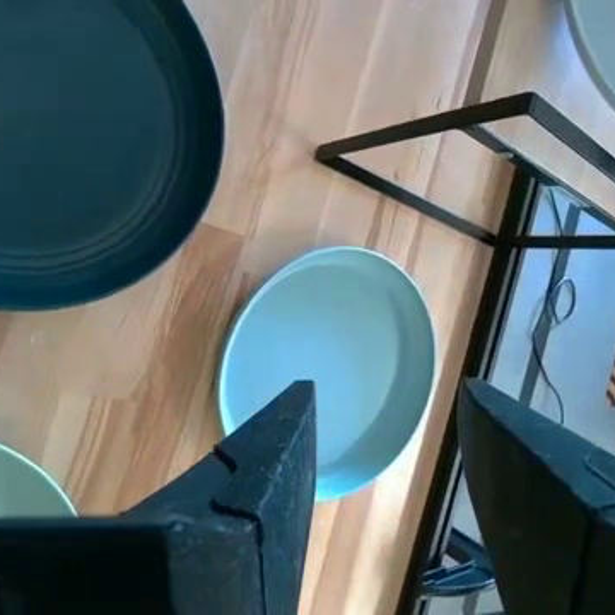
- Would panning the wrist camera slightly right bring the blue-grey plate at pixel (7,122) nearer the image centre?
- No.
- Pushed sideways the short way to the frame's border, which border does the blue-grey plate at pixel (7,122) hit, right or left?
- Left.
